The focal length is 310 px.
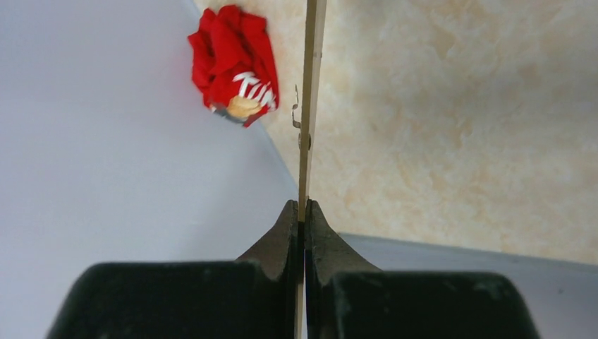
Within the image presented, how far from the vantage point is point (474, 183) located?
43.0 centimetres

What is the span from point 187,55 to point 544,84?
64.2cm

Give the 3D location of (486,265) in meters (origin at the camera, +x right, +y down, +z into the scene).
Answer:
(0.295, 0.154, 0.487)

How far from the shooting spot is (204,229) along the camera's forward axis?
2.197ft

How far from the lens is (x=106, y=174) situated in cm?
56.8

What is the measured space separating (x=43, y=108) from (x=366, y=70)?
21.61 inches

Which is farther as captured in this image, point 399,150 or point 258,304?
point 399,150

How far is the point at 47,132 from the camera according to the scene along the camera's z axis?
52.1 cm

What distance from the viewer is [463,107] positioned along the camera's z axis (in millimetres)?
384

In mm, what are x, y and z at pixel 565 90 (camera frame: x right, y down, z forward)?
(264, -79, 304)

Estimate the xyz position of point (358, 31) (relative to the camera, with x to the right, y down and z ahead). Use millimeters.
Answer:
(77, -194, 428)

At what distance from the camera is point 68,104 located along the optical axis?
1.775 ft

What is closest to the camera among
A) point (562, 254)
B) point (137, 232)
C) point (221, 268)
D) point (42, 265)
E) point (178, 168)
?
point (221, 268)

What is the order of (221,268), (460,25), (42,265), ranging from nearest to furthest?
(221,268) → (460,25) → (42,265)

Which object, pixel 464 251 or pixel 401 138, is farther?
pixel 464 251

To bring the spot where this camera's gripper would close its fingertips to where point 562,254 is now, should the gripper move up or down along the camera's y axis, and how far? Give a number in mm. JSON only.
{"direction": "down", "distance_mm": 92}

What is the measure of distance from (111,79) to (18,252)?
1.097ft

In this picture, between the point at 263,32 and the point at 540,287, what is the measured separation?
59.3 cm

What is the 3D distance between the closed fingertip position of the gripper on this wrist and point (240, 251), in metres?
0.610

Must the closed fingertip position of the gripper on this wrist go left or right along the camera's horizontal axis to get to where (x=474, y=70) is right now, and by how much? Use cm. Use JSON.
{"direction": "right", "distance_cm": 19.9}

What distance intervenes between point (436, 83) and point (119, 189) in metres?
0.577

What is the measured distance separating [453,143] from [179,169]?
0.527 meters

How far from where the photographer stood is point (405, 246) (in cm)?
60.7

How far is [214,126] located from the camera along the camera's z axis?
69.8cm

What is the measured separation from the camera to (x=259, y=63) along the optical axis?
1.862ft

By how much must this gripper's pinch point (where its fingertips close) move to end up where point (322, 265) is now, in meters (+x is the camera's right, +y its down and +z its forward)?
(0.005, 0.004, -0.075)

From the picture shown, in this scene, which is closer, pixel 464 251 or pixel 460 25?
pixel 460 25
